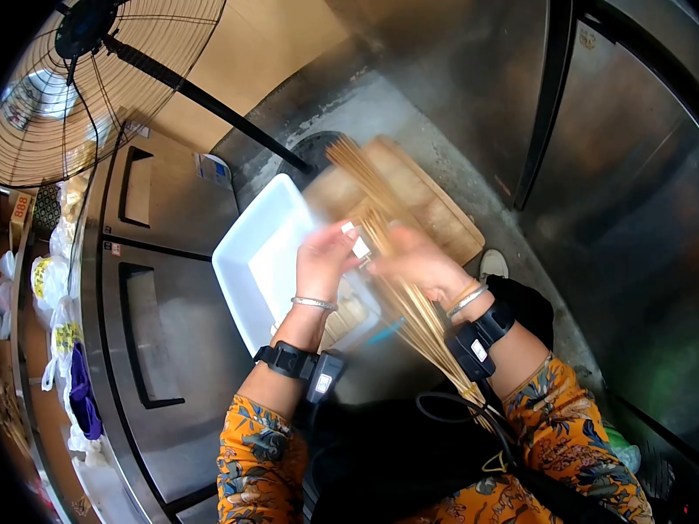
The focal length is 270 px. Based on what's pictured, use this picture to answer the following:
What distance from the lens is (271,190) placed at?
520 mm

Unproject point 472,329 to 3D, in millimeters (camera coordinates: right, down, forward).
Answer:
(134, 74, 267)

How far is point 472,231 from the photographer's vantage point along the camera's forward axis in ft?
1.449

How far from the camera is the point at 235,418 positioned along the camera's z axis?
0.251 m

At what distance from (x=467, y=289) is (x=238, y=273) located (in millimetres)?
491

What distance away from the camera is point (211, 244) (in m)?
0.737

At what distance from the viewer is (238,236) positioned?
1.842 feet

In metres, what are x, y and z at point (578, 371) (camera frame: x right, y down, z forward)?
(0.714, 0.346, 0.562)

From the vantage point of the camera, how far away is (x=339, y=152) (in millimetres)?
563

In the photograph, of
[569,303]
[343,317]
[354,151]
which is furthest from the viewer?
[569,303]

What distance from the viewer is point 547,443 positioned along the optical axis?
0.163m

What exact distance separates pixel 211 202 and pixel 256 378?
32.26 inches

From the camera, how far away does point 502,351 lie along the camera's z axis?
253 mm

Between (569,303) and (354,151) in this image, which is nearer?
(354,151)

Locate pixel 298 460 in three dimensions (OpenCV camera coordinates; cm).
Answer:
(-7.6, 26.3, 28.4)

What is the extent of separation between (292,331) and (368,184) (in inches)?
13.39

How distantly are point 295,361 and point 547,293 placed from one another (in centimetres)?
74.7

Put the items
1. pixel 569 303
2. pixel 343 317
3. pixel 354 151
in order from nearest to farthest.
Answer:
pixel 343 317 < pixel 354 151 < pixel 569 303

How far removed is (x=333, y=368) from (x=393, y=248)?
0.168m

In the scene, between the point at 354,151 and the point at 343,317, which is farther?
the point at 354,151

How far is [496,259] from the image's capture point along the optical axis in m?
0.714

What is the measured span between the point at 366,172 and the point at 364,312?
0.931ft
